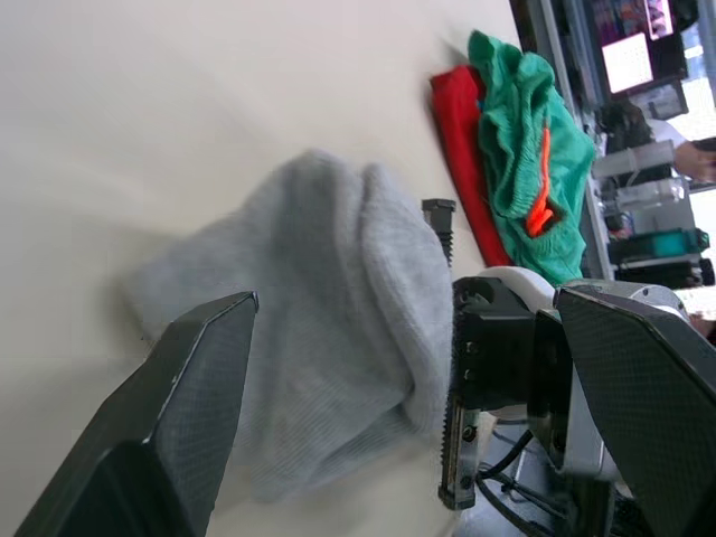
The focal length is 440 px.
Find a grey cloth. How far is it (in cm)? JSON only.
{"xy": [378, 358], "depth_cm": 11.7}
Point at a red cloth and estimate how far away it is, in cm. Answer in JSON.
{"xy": [459, 88], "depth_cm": 37.3}
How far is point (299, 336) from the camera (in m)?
0.127
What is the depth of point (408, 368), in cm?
11.3
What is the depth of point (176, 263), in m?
0.131
